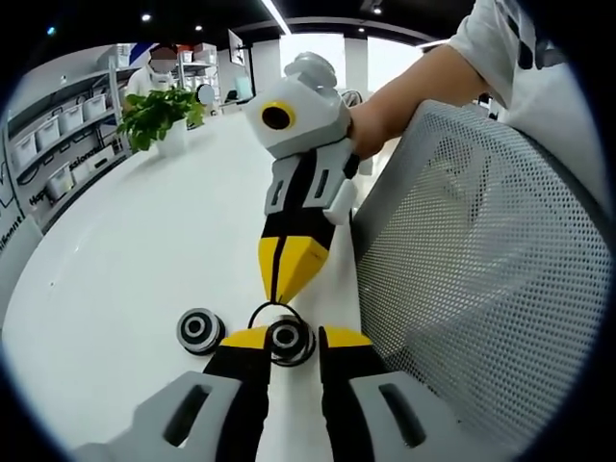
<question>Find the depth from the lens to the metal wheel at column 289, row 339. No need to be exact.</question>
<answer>around 5 inches</answer>
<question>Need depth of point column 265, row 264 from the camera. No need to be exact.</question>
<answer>around 6 inches</answer>
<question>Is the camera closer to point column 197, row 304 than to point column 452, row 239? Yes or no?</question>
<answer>no</answer>
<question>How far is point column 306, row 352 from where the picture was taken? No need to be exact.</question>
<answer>around 5 inches</answer>
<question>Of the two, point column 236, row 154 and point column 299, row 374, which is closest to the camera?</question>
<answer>point column 299, row 374</answer>
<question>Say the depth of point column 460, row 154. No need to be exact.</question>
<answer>around 5 inches</answer>
